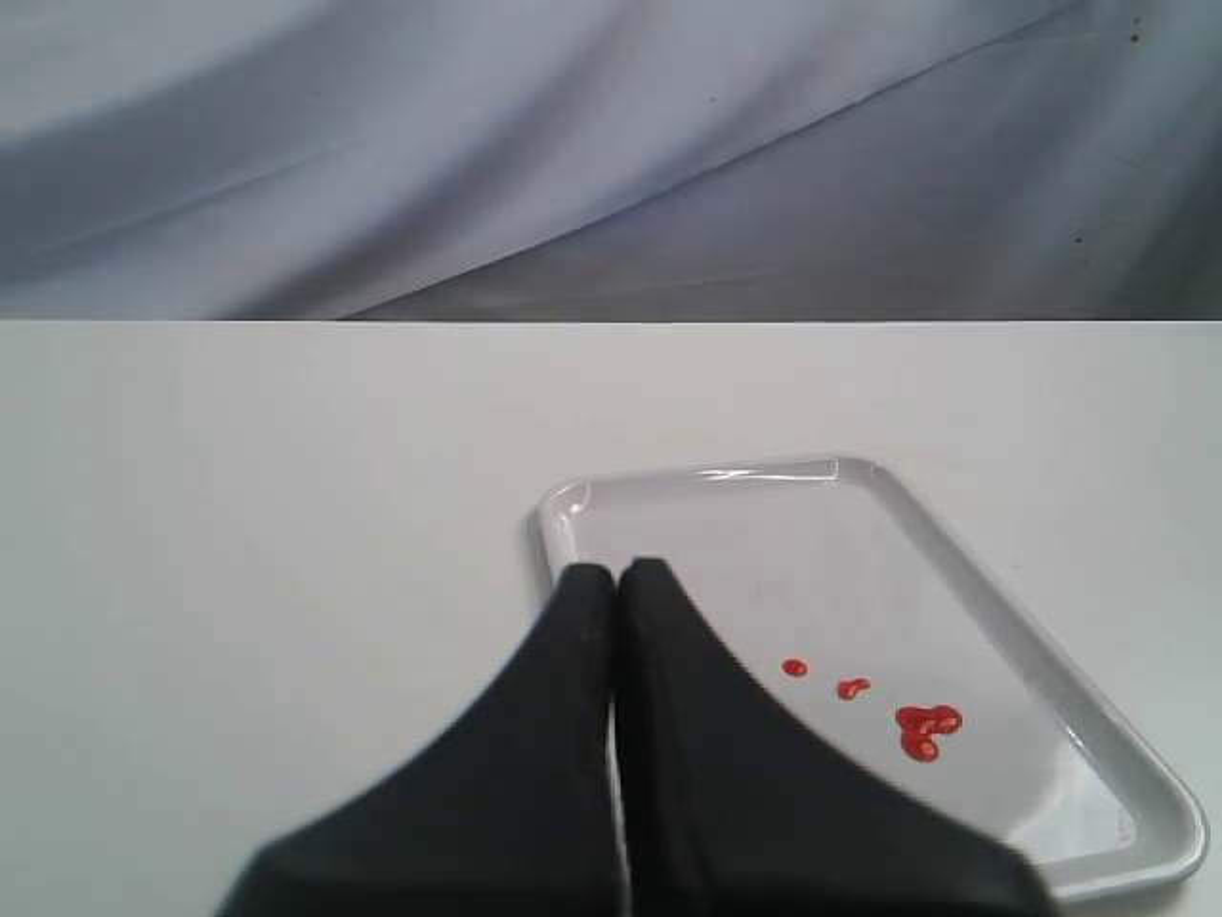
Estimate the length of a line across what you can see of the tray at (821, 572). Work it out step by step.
Actual size ≈ 26.7 cm
Edges: (645, 474), (1206, 835)
Size in the image = sqrt((1206 - 645)^2 + (835 - 474)^2) = 667 px
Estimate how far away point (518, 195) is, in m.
1.080
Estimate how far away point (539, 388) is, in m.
0.586
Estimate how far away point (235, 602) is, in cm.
40.5
